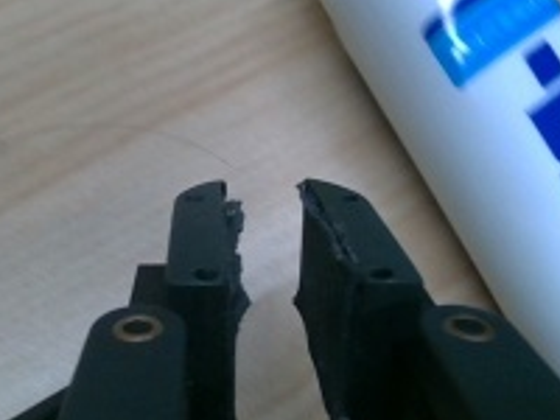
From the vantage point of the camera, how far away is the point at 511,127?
0.122 meters

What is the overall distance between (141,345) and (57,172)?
0.081 meters

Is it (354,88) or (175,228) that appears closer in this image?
(175,228)

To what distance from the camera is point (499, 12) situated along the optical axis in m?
0.125

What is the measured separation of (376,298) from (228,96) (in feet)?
0.283

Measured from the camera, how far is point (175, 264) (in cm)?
7.8

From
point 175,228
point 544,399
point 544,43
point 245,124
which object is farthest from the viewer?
point 245,124

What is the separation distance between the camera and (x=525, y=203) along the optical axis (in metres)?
0.122

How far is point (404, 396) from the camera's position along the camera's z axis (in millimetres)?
78

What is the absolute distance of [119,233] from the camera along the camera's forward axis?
0.131 metres

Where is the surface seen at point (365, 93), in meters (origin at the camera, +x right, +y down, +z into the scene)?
(0.021, -0.029, 0.155)

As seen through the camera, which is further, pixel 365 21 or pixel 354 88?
pixel 354 88

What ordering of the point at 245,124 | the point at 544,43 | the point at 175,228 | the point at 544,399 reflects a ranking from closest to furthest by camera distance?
1. the point at 544,399
2. the point at 175,228
3. the point at 544,43
4. the point at 245,124

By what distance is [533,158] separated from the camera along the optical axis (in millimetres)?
121

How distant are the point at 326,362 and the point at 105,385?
0.036 m

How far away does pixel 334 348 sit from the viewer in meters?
0.083

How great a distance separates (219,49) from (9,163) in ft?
0.196

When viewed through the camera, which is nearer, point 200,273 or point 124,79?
point 200,273

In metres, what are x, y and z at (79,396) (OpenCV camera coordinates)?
(-0.020, 0.019, 0.059)

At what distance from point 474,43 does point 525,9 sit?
0.012 m

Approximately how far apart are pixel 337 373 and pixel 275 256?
0.054m

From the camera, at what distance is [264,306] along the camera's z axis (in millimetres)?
130

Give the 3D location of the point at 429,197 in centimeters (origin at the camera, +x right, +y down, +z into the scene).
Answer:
(3.4, -0.3, 14.6)
